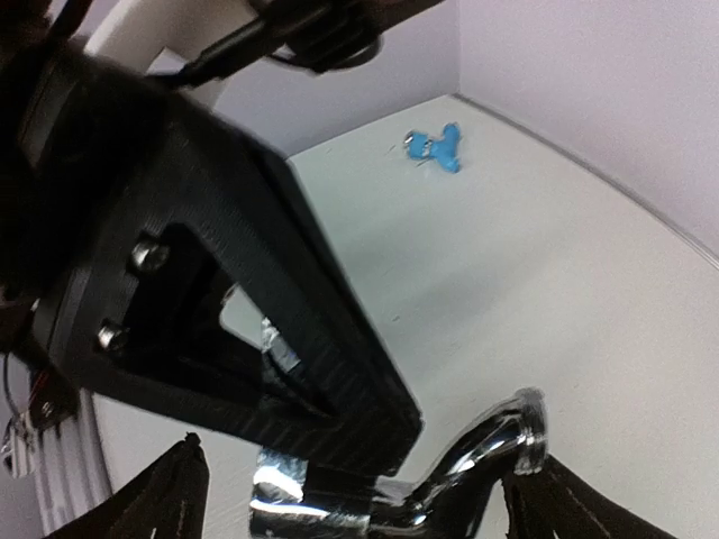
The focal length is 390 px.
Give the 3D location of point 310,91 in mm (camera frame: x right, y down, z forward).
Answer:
(-63, -277, 556)

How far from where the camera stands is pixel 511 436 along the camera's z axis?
0.07 metres

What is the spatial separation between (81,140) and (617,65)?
588 millimetres

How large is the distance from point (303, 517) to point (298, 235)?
6.1 cm

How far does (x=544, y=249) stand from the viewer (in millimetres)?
401

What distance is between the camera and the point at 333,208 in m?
0.49

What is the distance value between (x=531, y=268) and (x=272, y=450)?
1.247 feet

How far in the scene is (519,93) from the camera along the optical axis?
58.2 cm

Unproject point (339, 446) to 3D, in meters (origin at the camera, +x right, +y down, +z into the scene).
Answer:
(-0.002, 0.034, 0.070)

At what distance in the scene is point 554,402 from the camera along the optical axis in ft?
0.95

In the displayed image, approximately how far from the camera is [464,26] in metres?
0.60

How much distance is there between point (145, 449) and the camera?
308mm

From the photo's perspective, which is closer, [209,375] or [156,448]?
[209,375]

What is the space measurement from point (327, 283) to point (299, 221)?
1.9 centimetres

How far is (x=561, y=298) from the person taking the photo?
1.172 feet

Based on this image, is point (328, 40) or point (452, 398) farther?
point (452, 398)

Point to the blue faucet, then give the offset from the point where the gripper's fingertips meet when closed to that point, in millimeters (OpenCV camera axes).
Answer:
(434,146), offset (113, -223, 419)
